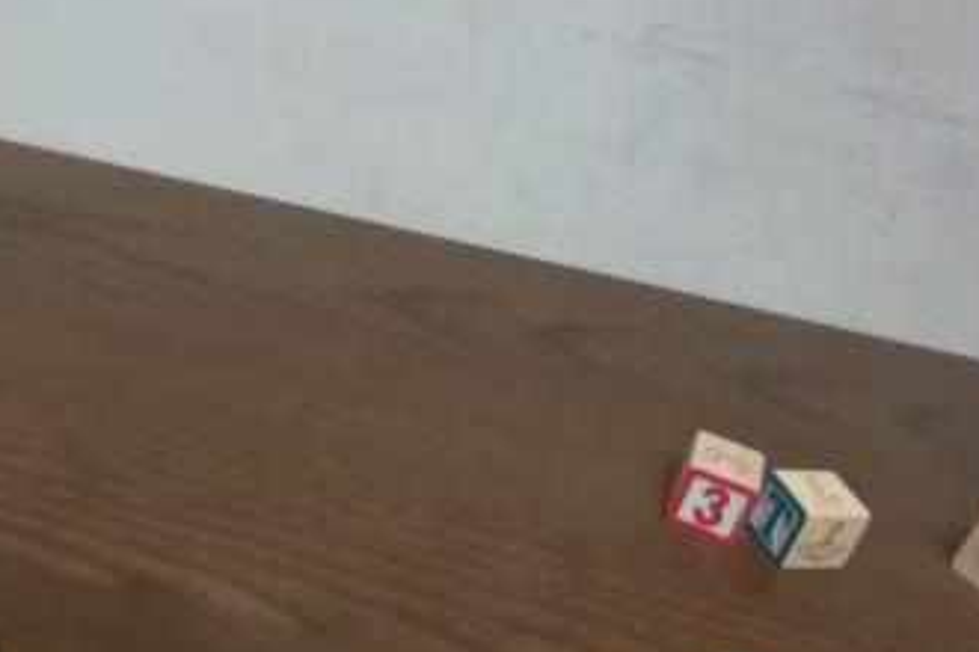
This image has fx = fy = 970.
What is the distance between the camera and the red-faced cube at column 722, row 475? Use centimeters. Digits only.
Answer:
39.2
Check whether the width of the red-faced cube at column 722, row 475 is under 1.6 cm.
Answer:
no
